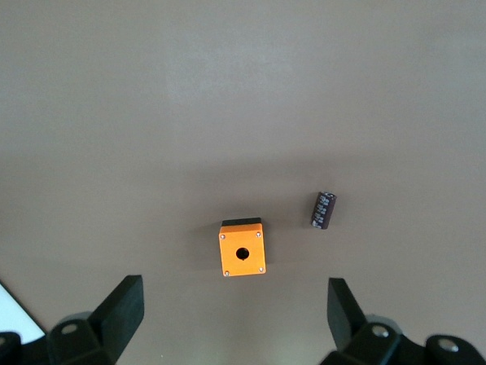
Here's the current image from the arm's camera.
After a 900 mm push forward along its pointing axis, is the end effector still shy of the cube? no
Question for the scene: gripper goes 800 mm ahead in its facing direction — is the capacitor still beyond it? no
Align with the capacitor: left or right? right
